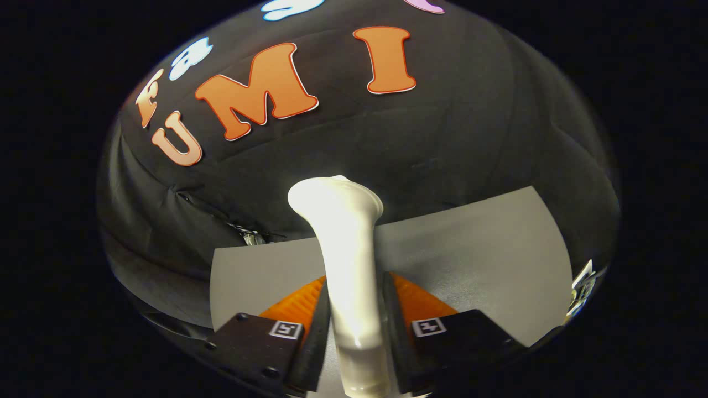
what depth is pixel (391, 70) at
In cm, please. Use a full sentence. Along the camera's viewing axis, pixel (391, 70) is 40.8 centimeters out.
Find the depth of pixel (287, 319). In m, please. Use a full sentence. The estimated depth of pixel (287, 319) from the camera is 0.074 meters.
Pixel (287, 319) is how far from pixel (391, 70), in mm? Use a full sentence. The straight-line distance between pixel (391, 70) and pixel (287, 319) is 671 millimeters.
